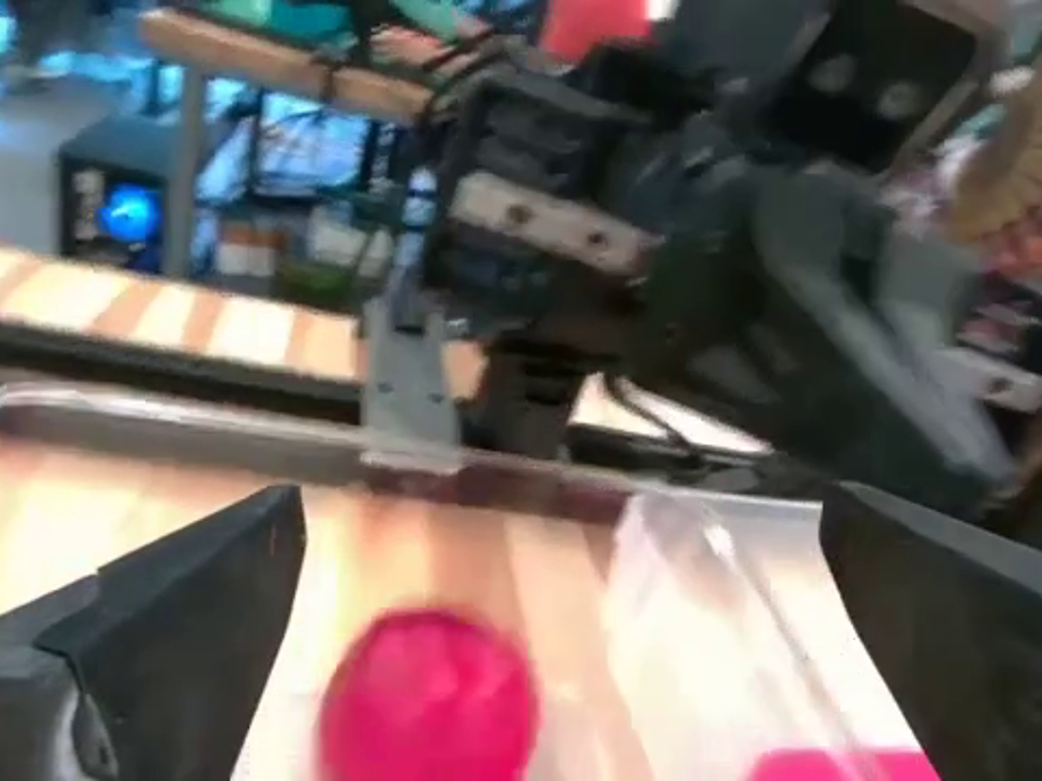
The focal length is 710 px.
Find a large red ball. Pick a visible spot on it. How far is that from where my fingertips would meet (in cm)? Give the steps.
Where the fingertips would meet: pixel (564, 521), depth: about 11.0 cm
Large red ball: pixel (433, 708), depth: about 20.1 cm
Forward = object depth - fingertip depth = 20.1 - 11.0 = 9.1 cm
Right of the fingertips: about -2.9 cm
Down from the fingertips: about 7.0 cm
Total distance = sqrt(forward^2 + right^2 + down^2) = sqrt(9.1^2 + (-2.9)^2 + 7.0^2) = 11.8 cm
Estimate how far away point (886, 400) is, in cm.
12.2
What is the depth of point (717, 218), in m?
0.153
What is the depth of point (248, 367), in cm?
38.6
